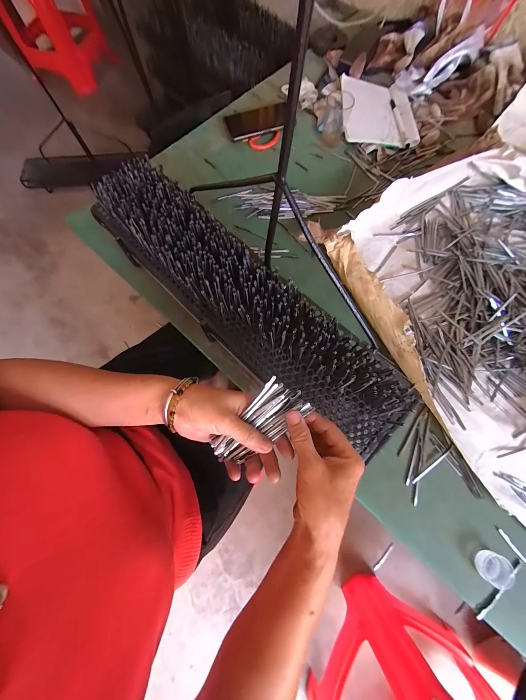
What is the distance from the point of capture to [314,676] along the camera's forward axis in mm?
794

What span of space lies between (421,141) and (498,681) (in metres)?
1.46

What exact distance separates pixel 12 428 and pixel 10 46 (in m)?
2.80

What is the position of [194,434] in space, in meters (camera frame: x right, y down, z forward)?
(-0.076, 0.094, 0.292)

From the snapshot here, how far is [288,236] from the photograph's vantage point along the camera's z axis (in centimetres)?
53.7

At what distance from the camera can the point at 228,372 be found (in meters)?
0.46

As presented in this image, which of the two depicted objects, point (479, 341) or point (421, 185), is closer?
point (479, 341)

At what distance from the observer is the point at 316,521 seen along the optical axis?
0.24 m

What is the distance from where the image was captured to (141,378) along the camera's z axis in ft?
0.97

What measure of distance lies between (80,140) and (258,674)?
188.1 centimetres

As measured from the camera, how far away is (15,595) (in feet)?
0.53

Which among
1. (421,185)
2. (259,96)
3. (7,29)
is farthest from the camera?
(7,29)

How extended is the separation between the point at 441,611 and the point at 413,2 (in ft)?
6.04

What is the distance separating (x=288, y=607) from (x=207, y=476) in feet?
0.74

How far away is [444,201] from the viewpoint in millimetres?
575

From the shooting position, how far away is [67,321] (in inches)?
45.42

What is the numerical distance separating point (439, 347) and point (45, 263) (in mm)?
1663

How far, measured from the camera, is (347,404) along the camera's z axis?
1.213ft

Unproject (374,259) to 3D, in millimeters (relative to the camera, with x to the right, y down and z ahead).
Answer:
(226, -185, 529)

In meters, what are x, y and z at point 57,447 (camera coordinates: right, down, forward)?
(-0.201, 0.095, 0.255)

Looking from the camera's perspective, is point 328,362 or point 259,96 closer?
point 328,362

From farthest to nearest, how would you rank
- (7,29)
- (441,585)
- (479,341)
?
(7,29), (441,585), (479,341)

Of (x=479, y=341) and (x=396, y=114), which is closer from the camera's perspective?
(x=479, y=341)
